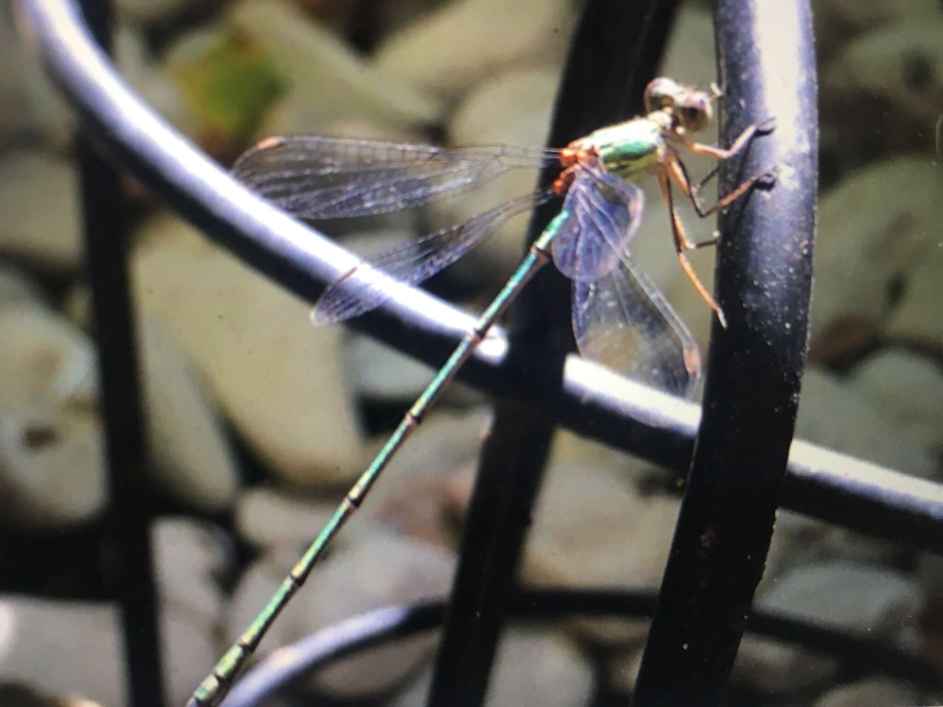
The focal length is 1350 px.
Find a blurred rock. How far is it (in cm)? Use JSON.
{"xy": [253, 355], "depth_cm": 20.3}
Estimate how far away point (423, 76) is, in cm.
23.5
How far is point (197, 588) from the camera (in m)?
0.201
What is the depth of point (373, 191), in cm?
12.8
